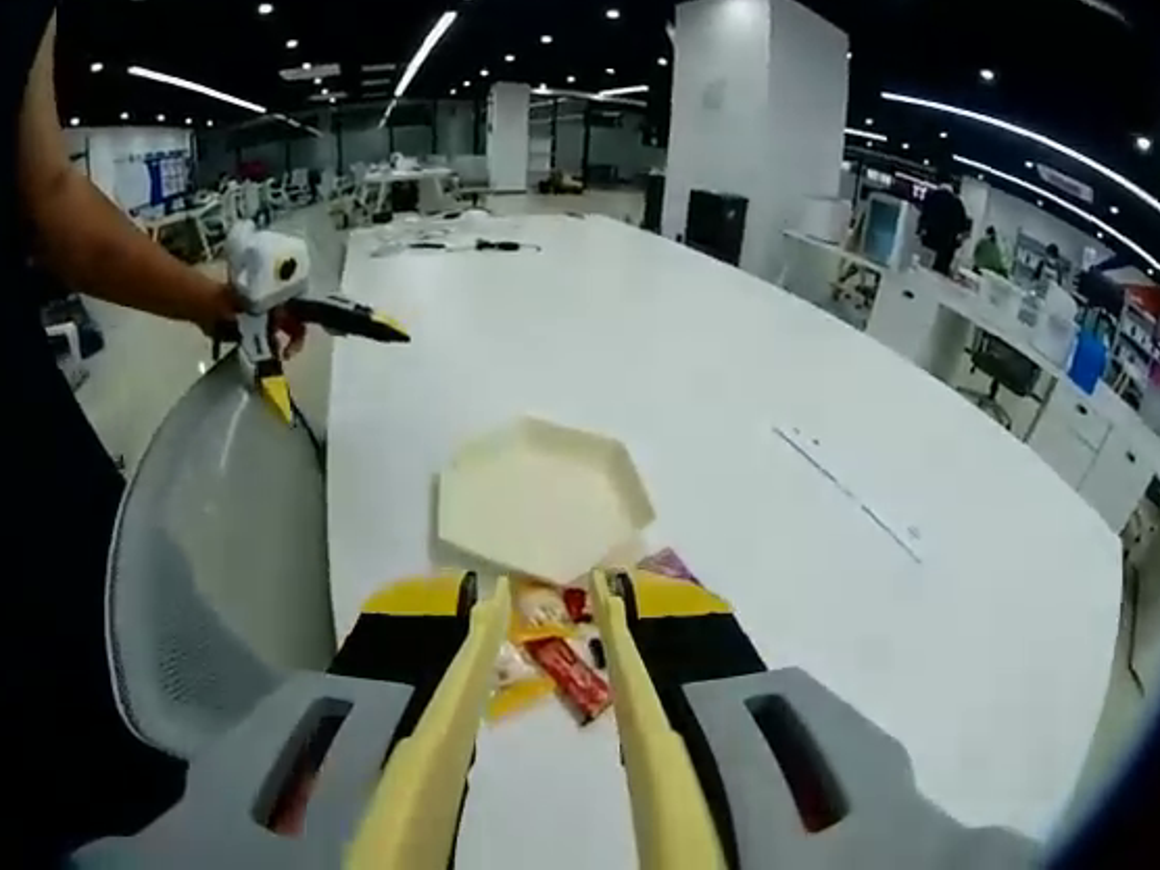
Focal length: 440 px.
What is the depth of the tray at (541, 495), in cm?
42.8
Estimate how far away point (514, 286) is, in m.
1.026
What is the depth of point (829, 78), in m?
2.212
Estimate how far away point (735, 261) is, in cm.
282.0
